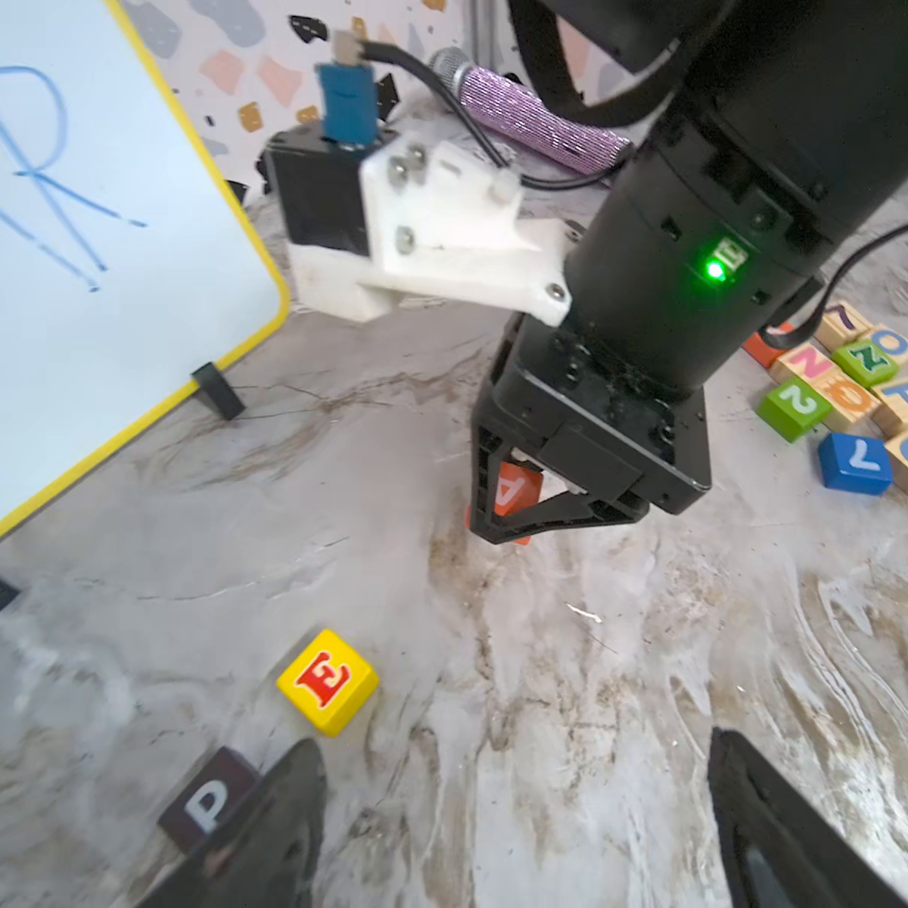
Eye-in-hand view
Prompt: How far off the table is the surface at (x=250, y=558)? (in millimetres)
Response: Its height is 0 mm.

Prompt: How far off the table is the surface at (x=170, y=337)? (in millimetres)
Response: It's 44 mm up.

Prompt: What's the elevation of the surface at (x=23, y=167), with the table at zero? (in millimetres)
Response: Its height is 122 mm.

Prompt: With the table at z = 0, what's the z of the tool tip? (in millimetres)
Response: The tips are 135 mm up.

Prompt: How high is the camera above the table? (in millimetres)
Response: It's 242 mm up.

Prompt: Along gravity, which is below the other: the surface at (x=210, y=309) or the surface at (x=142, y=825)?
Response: It's the surface at (x=142, y=825).

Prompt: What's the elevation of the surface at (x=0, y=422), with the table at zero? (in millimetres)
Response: It's 52 mm up.

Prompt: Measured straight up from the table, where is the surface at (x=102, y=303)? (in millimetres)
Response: It's 69 mm up.

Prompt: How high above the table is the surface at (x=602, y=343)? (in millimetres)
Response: Its height is 142 mm.

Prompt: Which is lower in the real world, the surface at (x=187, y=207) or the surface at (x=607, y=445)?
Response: The surface at (x=187, y=207) is lower.

